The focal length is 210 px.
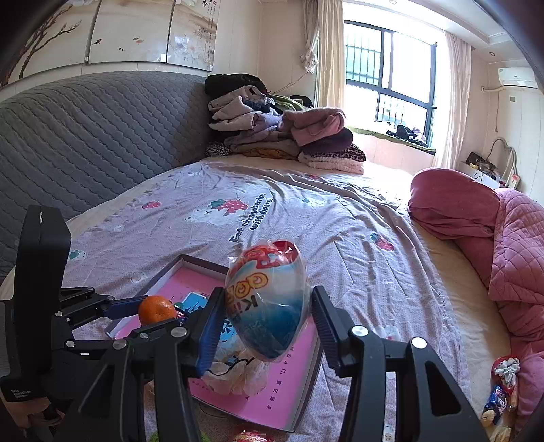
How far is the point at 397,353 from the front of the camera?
0.207ft

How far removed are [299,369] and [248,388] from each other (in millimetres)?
84

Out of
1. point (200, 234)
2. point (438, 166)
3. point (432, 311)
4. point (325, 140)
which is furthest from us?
point (438, 166)

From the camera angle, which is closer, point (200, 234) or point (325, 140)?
point (200, 234)

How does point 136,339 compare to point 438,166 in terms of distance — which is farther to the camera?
point 438,166

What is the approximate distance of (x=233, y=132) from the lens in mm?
1173

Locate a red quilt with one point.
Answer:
(482,224)

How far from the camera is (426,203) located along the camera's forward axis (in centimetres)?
57.4

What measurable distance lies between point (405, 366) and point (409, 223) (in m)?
0.607

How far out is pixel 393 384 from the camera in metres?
0.206

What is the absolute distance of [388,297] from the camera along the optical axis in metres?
0.349

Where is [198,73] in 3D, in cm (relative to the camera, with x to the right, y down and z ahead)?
(-57.4, -132.6, 121.9)

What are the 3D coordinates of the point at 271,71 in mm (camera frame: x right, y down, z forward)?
(19, -2085, 2013)

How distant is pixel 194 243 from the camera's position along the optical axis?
1.518 ft

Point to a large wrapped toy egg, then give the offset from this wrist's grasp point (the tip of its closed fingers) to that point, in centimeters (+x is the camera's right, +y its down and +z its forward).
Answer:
(267, 299), offset (-0.2, -0.9, -3.8)

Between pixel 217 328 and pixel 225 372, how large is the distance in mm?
154

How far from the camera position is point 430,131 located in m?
2.207

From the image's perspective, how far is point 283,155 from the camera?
1.148 meters

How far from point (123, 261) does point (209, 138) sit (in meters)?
1.116
